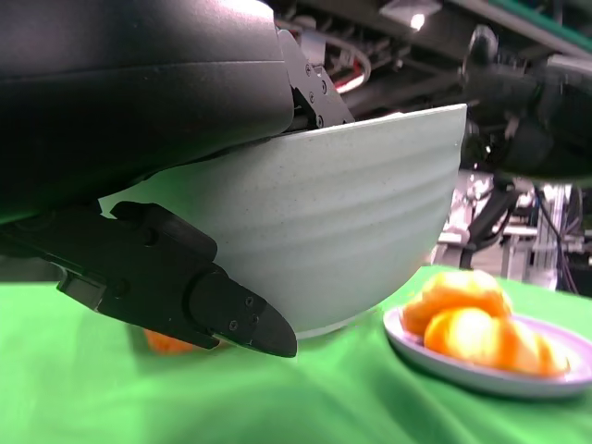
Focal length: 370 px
**Question:** The surface at (417, 79) to the surface at (170, 380), how far (feet)?
**Answer:** I'd say 21.8 ft.

**Question:** How far would I have to move to get from the surface at (315, 191) to the surface at (323, 49) in a straight line (feet)?
**Answer:** approx 17.8 ft

**Question:** What's the z-distance of the surface at (170, 380) from the camera (feet)?
**Answer:** It's 0.9 ft away.

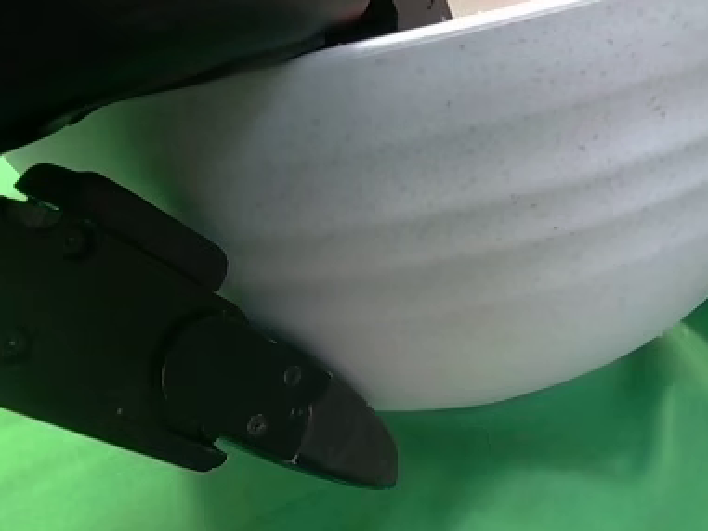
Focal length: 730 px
**Question:** The surface at (90, 502) to the surface at (664, 195), how far (feet)?
**Answer:** I'd say 0.5 ft.

**Question:** How far would I have to move to get from the surface at (368, 292) to the surface at (603, 465) in a straight line (feet)?
**Answer:** approx 0.2 ft

**Question:** What's the z-distance of the surface at (368, 292) from the camera (feet)?
**Answer:** It's 0.4 ft away.

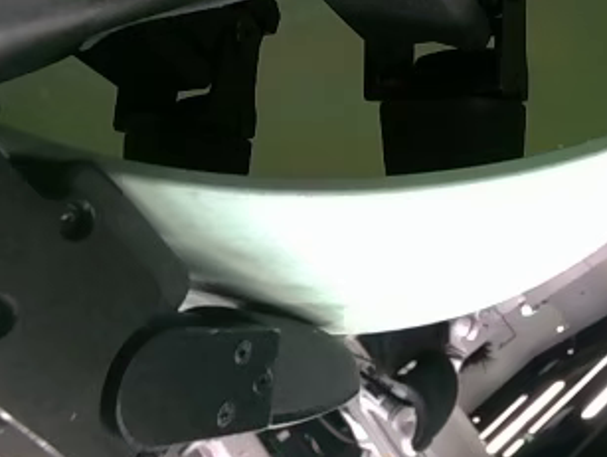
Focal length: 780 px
**Question:** The surface at (161, 390) to the surface at (548, 382), how far (feet)?
**Answer:** I'd say 23.9 ft.

**Question:** How far would I have to move to get from the surface at (485, 456) to the surface at (556, 404) in a straight line (feet)?
**Answer:** approx 2.6 ft

**Question:** What's the z-distance of the surface at (548, 382) from the camera (feet)?
**Answer:** It's 22.7 ft away.

